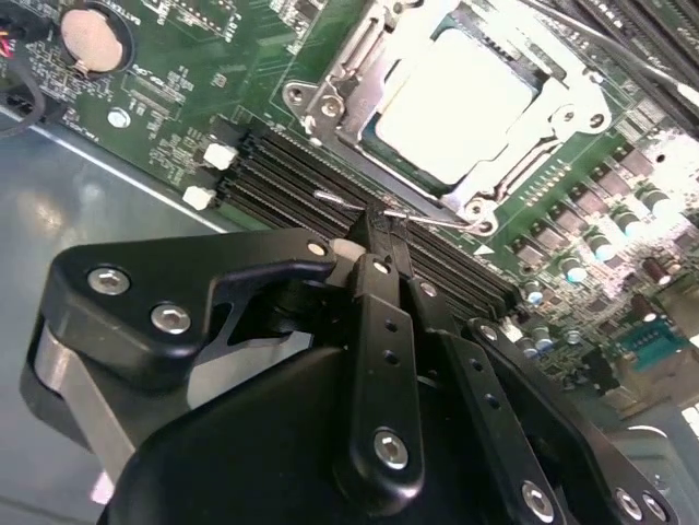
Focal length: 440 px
Q1. Depth-wise, which is further back, point (185, 406) or point (279, 290)?
A1. The farther one is point (279, 290).

Q2. What's the distance from my viewpoint to the cpu cover near (377, 66) (m)?
A2. About 0.143 m from the camera.

Q3. Compared with point (249, 20), is point (247, 398) farther from the camera? True or false?
A3. false

Q4. Please determine how far apart the cpu cover near (377, 66) and point (185, 406) are. Answer in m.
A4. My estimate is 0.120 m.

Q5. I want to know how far point (560, 67) is from the camera. Answer in m.
A5. 0.144 m from the camera.

Q6. Distance of point (589, 440) from the lens (m)?
A6. It's about 0.089 m away.

